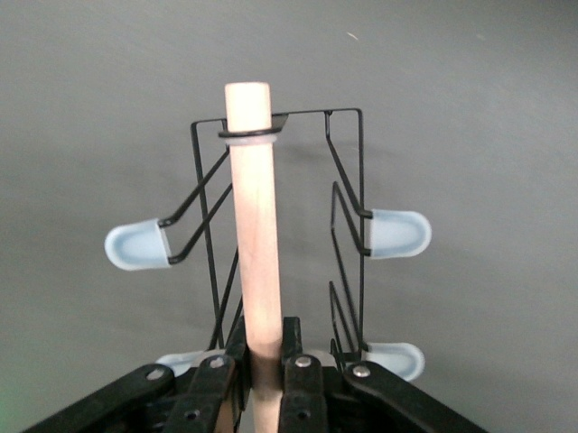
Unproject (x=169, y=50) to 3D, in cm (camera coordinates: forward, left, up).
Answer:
(34.8, 12.3, 17.1)

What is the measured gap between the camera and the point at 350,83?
35.9cm

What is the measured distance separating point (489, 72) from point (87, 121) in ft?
1.38

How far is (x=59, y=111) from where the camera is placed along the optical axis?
1.189 feet

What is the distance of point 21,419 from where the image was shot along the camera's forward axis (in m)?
0.47

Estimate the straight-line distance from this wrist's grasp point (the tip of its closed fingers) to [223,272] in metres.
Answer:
0.26

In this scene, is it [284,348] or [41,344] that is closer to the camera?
[284,348]

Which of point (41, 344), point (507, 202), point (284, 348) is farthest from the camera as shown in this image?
point (41, 344)

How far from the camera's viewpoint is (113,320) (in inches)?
16.86

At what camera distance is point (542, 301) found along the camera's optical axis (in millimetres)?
430

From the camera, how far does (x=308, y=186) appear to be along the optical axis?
0.39 meters

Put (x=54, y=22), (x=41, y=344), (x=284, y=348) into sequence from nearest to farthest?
(x=284, y=348) < (x=54, y=22) < (x=41, y=344)

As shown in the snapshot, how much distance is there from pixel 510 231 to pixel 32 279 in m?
0.56

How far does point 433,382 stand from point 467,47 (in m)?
0.41

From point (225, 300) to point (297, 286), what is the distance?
0.289 ft

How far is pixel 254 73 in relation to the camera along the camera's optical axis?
0.35m

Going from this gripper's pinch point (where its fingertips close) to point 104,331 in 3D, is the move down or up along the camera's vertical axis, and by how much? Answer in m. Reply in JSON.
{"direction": "down", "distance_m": 0.076}

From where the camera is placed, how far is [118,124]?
14.44 inches

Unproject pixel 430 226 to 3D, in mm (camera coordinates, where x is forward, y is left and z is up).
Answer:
(401, -159, -7)

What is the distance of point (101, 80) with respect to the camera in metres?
0.35

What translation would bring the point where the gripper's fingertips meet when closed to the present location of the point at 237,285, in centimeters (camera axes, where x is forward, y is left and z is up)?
(25.4, 5.5, -1.6)

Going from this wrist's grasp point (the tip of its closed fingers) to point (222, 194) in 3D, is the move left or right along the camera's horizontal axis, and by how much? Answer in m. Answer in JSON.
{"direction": "left", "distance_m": 0.066}

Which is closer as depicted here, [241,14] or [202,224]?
[241,14]

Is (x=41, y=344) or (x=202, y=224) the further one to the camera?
(x=41, y=344)

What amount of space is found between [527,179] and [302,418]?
16.19 inches

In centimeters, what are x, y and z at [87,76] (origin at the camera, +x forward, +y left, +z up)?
(35.4, 20.9, 14.7)

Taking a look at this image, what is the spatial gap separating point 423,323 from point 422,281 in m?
0.06
